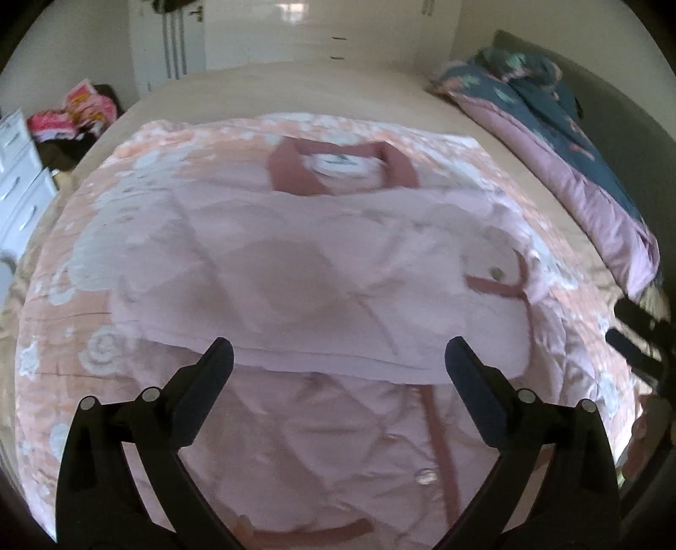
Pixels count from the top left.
Q: Camera-to-surface at column 356, row 63 range (m)? Roughly is fine.
A: 1.89 meters.
Q: what is distance of the surface at column 320, row 213 to the camera
Give it in m. Roughly is fine.
A: 0.24 meters.
Q: I need the actual distance from the surface at column 320, row 213 to the surface at column 212, row 297, not the on-screen one. Give it in m. Roughly is fine.
A: 0.12 meters.
